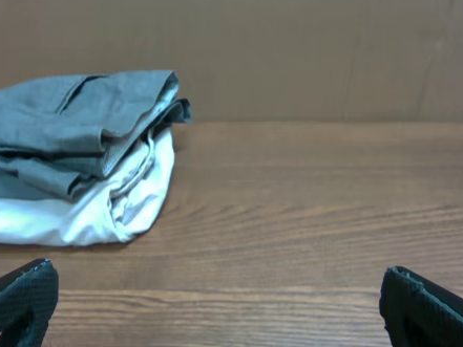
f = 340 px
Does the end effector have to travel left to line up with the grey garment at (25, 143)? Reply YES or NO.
YES.
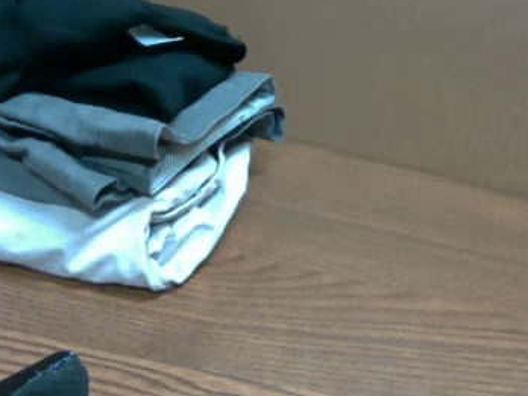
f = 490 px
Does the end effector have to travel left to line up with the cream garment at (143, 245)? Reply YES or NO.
YES.
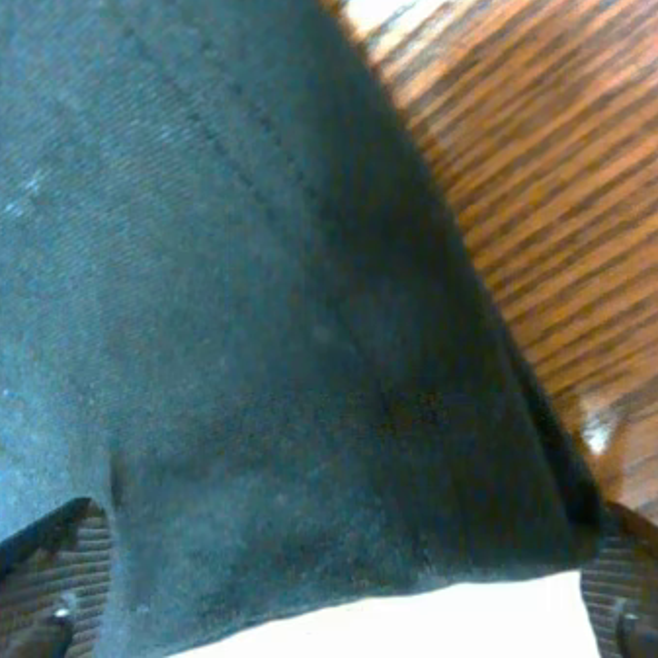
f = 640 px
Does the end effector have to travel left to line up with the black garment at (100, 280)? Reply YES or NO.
YES.
